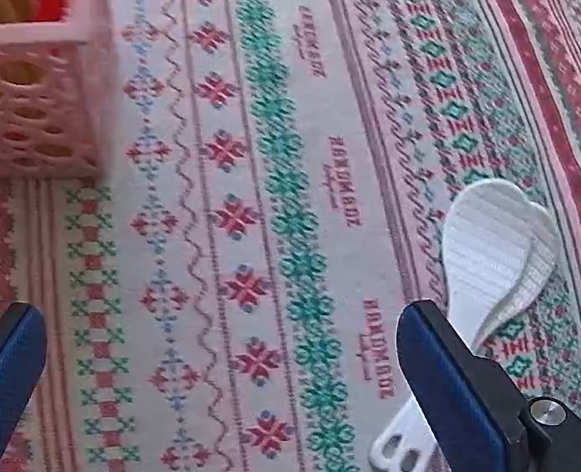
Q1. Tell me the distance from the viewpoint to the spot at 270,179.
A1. 0.214 m.

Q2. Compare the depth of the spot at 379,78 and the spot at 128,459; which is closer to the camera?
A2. The spot at 128,459.

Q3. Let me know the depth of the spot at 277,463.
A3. 0.185 m.

